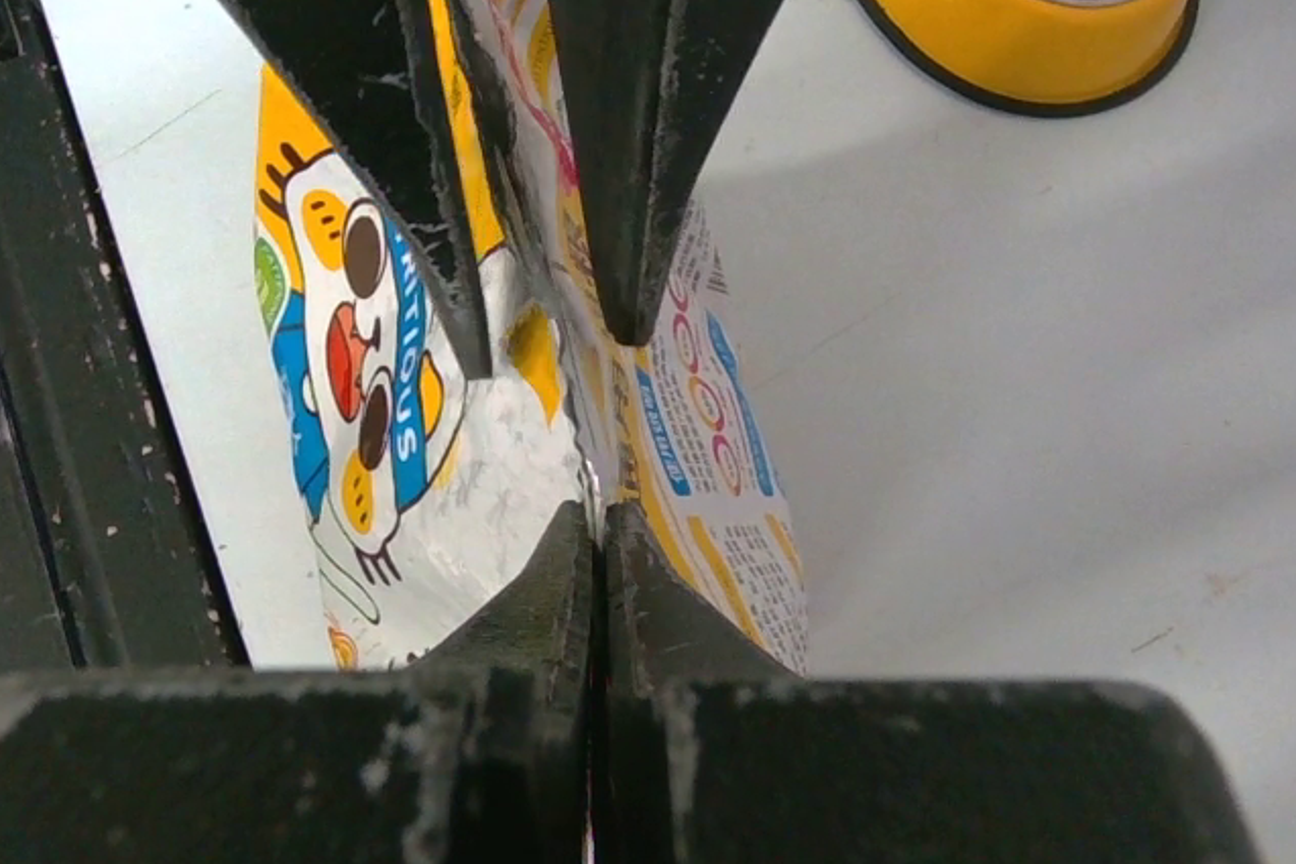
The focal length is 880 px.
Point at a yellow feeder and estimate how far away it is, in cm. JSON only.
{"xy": [1042, 55], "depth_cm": 47.3}
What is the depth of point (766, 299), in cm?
44.7
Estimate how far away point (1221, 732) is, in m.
0.41
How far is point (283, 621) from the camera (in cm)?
38.6
